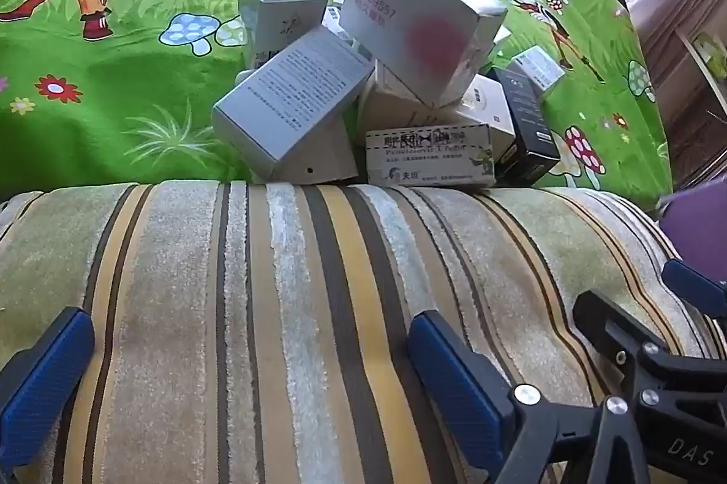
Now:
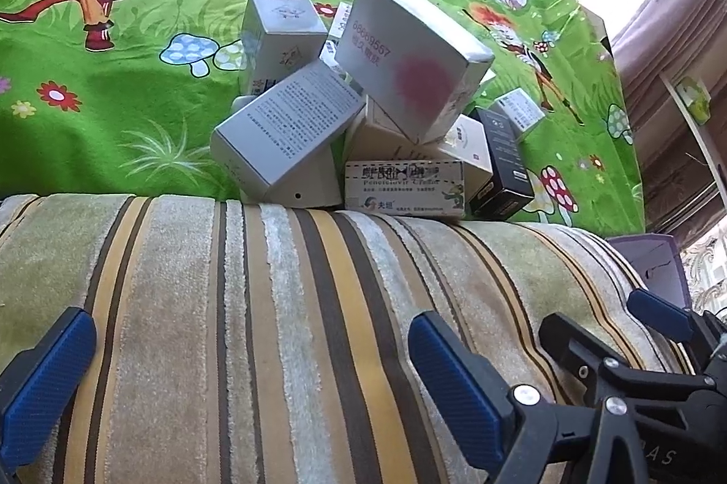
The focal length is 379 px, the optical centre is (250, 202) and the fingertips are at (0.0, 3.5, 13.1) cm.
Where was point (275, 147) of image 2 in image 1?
[280, 120]
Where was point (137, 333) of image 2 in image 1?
[135, 333]
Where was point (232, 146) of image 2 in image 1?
[234, 122]
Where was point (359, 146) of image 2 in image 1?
[373, 114]
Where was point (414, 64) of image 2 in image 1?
[422, 24]
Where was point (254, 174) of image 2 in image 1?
[259, 150]
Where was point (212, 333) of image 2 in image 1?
[211, 329]
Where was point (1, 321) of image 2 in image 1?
[2, 326]
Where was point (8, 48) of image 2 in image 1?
[4, 47]
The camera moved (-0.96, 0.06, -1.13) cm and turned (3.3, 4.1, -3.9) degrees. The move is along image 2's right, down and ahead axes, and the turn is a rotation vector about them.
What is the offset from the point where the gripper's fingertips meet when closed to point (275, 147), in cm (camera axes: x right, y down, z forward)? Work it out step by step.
Match in image 1: (280, 120)
Lens distortion: small
Corrected for the turn = (280, 120) rotated by (-3.3, -4.1, 3.9) degrees = (257, 144)
Parallax in x = 257 - 275 = -18 px
Pixels from centre = 257 - 250 = 7 px
Depth = (focal length * move right - pixels from centre * move ahead) / parallax = (379 * (-0.96) - 7 * (-1.13)) / (-18) = (-363.84 - (-7.91)) / (-18) = -355.93 / (-18) = 19.8 cm
Right of the camera = (x - centre x) * depth / focal length = (275 - 250) * 19.8 / 379 = 1.3 cm
Down from the camera = (y - centre y) * depth / focal length = (147 - 202) * 19.8 / 379 = -2.9 cm
Offset = (right, down, depth) - fingertips = (1.3, -2.9, 19.8) - (0.0, 3.5, 13.1) = (1.3, -6.4, 6.7) cm
Between the fingers? no
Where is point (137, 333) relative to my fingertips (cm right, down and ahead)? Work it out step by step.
Match in image 1: (135, 333)
Lens distortion: small
Corrected for the turn = (135, 333) rotated by (-3.3, -4.1, 3.9) degrees = (92, 352)
Parallax in x = 92 - 137 = -45 px
Pixels from centre = 92 - 250 = -158 px
Depth = (focal length * move right - pixels from centre * move ahead) / parallax = (379 * (-0.96) - (-158) * (-1.13)) / (-45) = (-363.84 - 178.54) / (-45) = -542.38 / (-45) = 12.1 cm
Right of the camera ~ -3.9 cm
Down from the camera ~ 4.5 cm
Offset = (right, down, depth) - fingertips = (-3.9, 4.5, 12.1) - (0.0, 3.5, 13.1) = (-3.9, 1.0, -1.0) cm
Between the fingers? maybe
